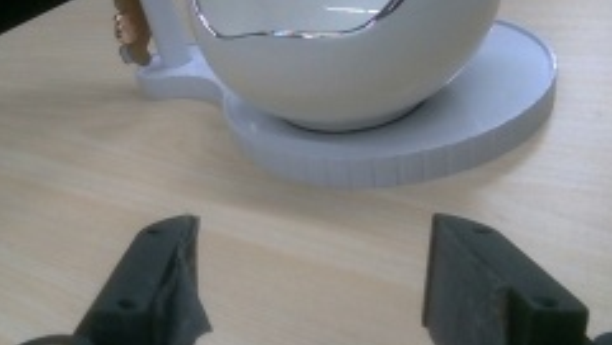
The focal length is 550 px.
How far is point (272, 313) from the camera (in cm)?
19.1
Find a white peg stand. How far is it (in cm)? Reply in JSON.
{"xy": [486, 112], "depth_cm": 23.9}
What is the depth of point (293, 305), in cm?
19.2
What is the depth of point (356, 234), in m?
0.215
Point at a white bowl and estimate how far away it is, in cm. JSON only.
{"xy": [344, 3], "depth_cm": 28.1}
